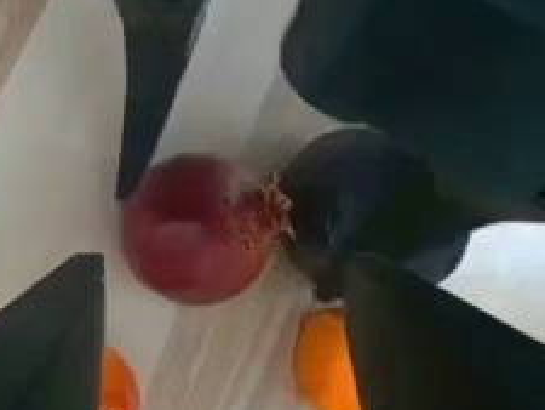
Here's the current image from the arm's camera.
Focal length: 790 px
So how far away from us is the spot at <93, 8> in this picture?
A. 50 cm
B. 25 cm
B.
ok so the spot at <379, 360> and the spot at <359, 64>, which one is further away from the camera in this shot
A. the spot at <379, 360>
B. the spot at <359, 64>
B.
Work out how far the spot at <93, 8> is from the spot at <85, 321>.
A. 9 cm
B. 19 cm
B.
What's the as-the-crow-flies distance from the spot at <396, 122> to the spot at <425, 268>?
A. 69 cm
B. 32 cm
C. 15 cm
C.
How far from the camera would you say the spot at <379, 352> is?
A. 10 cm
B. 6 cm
A.
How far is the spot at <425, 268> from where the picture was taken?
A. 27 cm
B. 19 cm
A.
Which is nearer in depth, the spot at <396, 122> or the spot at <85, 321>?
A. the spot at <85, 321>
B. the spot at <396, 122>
A.
